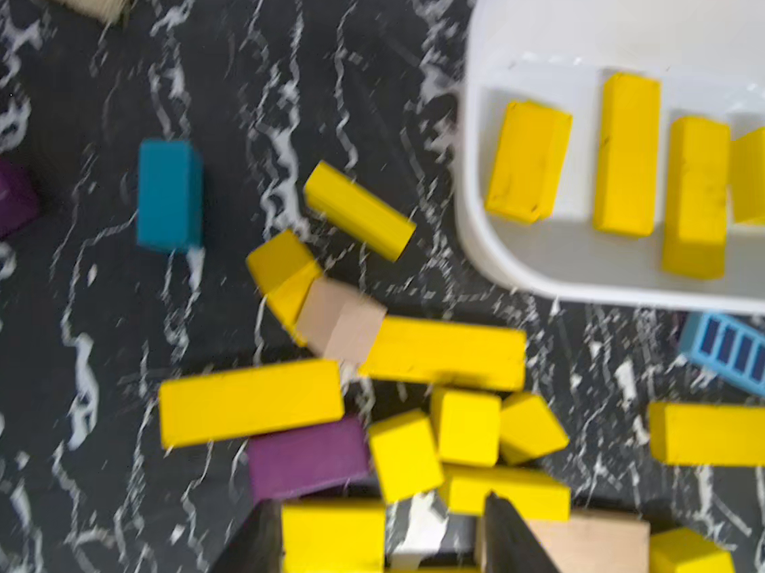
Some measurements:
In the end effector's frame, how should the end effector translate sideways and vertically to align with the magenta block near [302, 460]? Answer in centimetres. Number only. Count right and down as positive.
-4.2, 9.6
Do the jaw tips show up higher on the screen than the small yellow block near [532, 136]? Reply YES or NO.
NO.
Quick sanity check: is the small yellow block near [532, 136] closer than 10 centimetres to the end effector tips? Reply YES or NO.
NO.
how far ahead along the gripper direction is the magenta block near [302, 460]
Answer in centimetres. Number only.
10.0
